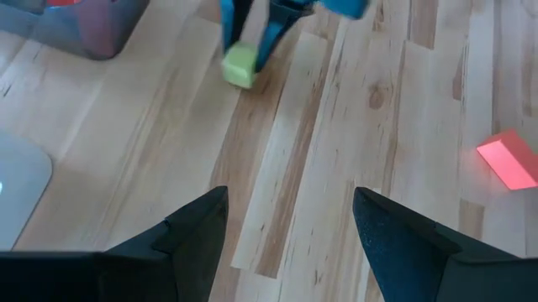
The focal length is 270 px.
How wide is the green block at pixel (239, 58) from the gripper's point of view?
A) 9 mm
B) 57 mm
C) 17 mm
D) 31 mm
D)
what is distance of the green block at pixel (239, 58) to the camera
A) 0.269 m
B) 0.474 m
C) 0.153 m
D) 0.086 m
A)
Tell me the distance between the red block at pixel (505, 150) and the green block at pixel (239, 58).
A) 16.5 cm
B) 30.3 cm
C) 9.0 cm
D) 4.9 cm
B)
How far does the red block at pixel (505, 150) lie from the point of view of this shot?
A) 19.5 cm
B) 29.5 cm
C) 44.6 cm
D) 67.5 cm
B)
